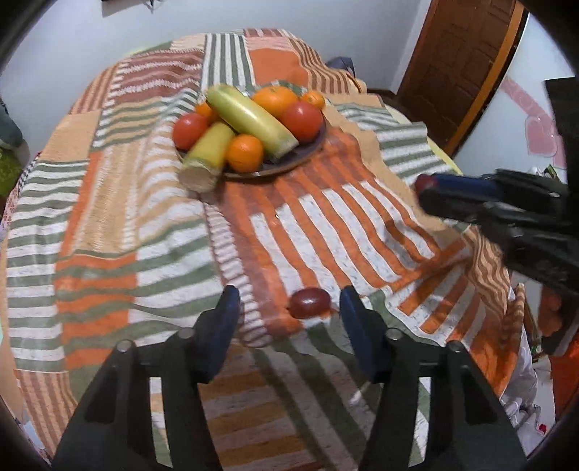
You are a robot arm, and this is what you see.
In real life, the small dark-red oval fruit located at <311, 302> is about 2.9 cm long.
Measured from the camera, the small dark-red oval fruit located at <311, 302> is 13.6 cm away.
